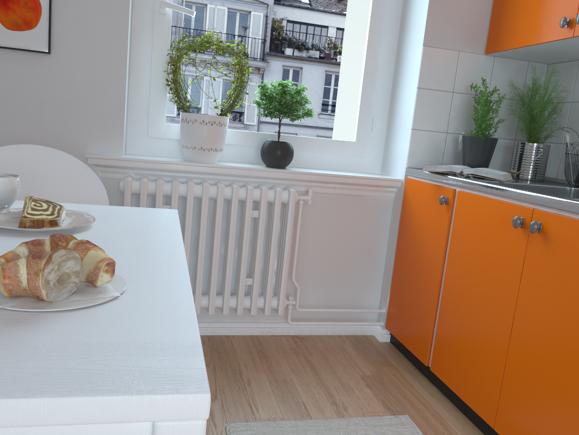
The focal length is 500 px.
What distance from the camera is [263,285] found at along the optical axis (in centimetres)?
234

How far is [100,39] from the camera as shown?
2.05 metres

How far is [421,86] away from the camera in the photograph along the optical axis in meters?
2.29

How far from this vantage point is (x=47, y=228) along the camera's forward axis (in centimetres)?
87

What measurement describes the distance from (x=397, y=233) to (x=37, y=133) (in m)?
1.66

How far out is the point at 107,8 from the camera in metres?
2.03

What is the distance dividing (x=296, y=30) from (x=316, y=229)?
948 millimetres

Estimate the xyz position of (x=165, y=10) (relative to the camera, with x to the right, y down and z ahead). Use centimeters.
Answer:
(-48, -89, 222)

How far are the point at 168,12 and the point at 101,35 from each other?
341 mm

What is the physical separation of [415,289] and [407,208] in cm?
38

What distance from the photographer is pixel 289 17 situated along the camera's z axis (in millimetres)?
2361

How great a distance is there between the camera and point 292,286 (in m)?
2.43

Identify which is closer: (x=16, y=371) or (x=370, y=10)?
(x=16, y=371)

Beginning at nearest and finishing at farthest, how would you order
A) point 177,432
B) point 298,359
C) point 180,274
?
point 177,432
point 180,274
point 298,359

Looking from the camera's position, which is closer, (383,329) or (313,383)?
(313,383)

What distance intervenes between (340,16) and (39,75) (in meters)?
1.38

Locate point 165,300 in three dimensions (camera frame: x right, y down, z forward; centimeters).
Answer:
(-13, 10, 59)

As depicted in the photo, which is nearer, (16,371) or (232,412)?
(16,371)

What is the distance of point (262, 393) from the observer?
6.18 ft

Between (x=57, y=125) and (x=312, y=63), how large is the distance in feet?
3.91

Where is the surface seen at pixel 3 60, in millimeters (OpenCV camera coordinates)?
(-1075, -600, 1985)

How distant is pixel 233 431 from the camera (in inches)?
63.9

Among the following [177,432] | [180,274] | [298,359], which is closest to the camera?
[177,432]
